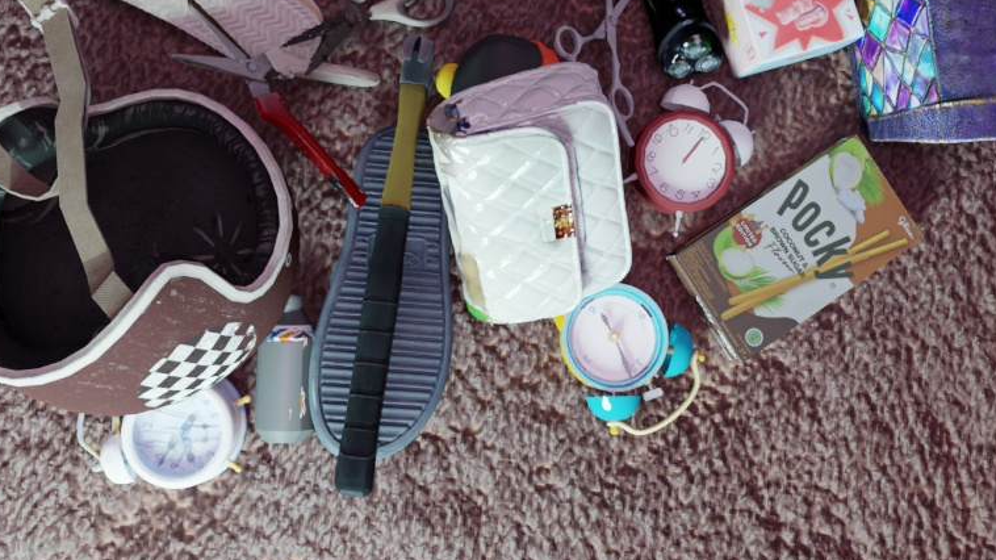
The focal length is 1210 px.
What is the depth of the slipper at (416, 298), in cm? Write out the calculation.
Opposite edges: (422, 130), (393, 454)
Real size parallel to the image plane ≈ 25.1 cm
Apparent size = √((422 − 393)² + (454 − 130)²) = 325 px
Depth = focal length × real size ÷ apparent size = 1210 × 25.1 ÷ 325 = 93.4 cm
